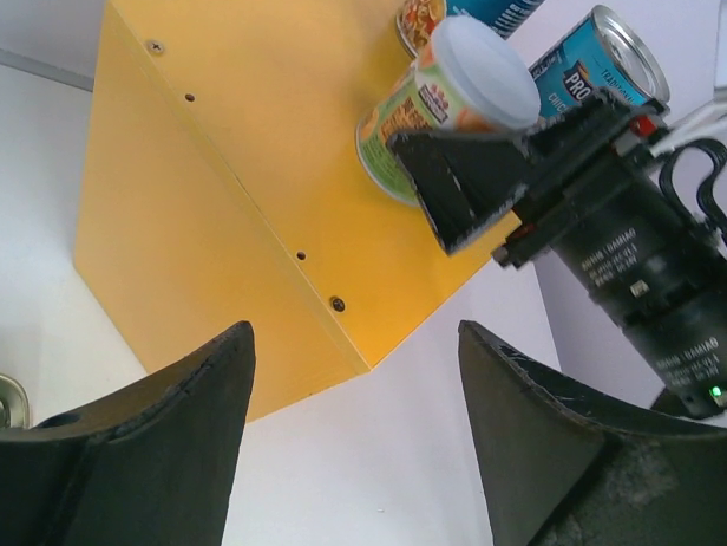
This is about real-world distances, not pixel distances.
- dist the spot at pixel (x=60, y=345) to the spot at pixel (x=246, y=130)? Roughly is fine. Tell me briefly.
- Just about 14in.
- What depth would a depth sensor at the camera report for the spot at pixel (x=196, y=156)? Roughly is fine. Answer in a sentence.
- That's 10in.
- how much behind the spot at pixel (x=443, y=232) is the spot at pixel (x=60, y=345)
Roughly is fine. Tell me briefly.
- About 9in.
